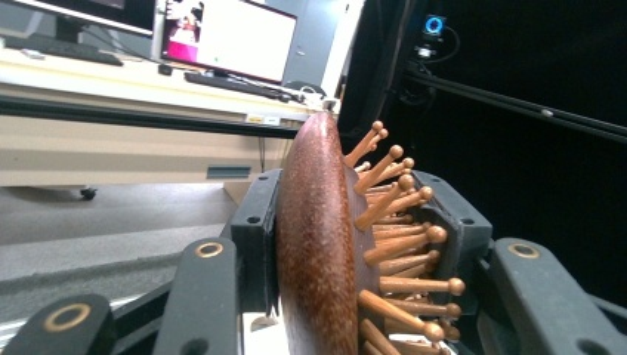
Question: What depth would a depth sensor at the camera report for the point at (544, 17)?
a) 0.55 m b) 1.85 m c) 0.30 m d) 1.00 m
Answer: d

Question: Of the two, the point at (121, 204) and the point at (394, 90), which is closest to the camera?
a) the point at (121, 204) b) the point at (394, 90)
Answer: b

Question: Check whether the distance from the camera to the point at (46, 253) is below 3 m.
a) No b) Yes
Answer: b

Question: I'd like to know which is nearer the camera: the point at (434, 83) or the point at (157, 305).
a) the point at (434, 83) b) the point at (157, 305)
Answer: b

Question: Depth to the point at (575, 228), please.
a) 2.67 m b) 0.58 m c) 0.96 m d) 1.60 m
Answer: c

